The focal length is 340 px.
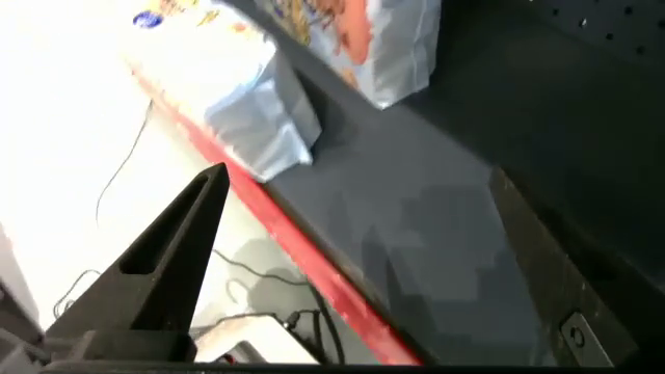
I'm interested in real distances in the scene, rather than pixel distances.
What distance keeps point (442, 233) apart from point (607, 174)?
133 mm

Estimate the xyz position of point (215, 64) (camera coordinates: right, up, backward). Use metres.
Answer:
(-0.072, 0.077, -0.217)

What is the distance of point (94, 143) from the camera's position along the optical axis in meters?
1.523

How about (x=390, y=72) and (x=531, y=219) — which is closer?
(x=531, y=219)

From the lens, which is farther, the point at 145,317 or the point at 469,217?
the point at 469,217

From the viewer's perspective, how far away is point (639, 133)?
262 mm

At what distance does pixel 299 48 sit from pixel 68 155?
163.7 cm

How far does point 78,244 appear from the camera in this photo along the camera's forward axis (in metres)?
1.381

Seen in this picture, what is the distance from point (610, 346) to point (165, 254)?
10.3cm

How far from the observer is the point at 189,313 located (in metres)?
0.095

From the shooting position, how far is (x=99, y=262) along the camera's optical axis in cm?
134.3

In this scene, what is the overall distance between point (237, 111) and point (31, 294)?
164.7 centimetres

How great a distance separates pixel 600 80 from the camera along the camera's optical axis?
0.931 feet

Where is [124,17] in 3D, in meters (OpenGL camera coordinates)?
(-0.153, 0.126, -0.253)

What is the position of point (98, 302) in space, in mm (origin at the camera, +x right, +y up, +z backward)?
(-50, -25, -73)

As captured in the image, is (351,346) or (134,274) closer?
(134,274)

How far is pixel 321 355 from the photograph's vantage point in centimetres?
97.4

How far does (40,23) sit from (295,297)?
1.848 metres

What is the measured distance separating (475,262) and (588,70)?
19.7 cm

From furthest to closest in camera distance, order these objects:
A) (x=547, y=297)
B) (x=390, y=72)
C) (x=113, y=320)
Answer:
(x=390, y=72)
(x=547, y=297)
(x=113, y=320)

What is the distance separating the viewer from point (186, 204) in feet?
0.354

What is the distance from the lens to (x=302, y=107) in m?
0.272

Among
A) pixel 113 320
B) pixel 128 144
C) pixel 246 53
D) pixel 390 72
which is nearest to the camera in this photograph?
pixel 113 320
